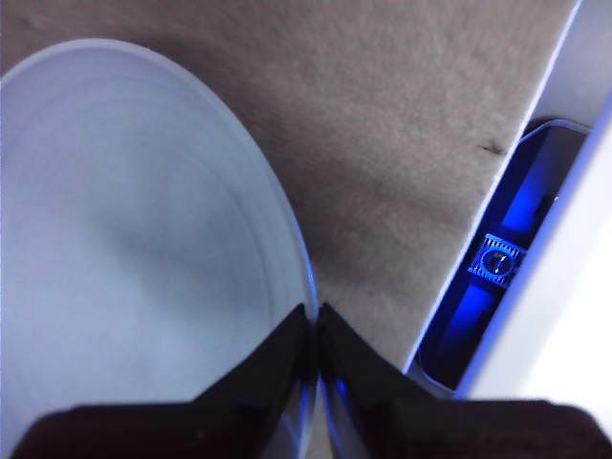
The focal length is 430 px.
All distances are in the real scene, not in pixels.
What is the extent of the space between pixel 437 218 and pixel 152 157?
0.12m

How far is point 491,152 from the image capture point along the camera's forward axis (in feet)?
0.60

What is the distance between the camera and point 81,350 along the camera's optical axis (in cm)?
19.6

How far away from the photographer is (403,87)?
189mm

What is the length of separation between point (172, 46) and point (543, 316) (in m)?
0.21

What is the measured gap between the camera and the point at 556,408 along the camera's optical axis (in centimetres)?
5.6

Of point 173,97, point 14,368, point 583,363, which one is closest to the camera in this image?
point 173,97

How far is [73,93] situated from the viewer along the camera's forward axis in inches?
6.78

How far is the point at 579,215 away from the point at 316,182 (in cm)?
11.1

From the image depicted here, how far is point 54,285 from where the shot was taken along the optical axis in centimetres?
19.9

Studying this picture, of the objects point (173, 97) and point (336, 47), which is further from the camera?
point (336, 47)

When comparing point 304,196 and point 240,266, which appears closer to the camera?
point 240,266

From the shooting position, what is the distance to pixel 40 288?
0.660 feet

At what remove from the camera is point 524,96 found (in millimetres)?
178

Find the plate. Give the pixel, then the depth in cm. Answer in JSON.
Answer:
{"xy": [123, 239], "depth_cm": 18.7}

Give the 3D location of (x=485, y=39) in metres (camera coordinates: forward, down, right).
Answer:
(0.181, -0.079, 0.071)

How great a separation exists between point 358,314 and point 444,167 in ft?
0.25

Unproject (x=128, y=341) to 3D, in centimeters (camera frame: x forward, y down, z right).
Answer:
(18.8, 4.8, -8.0)
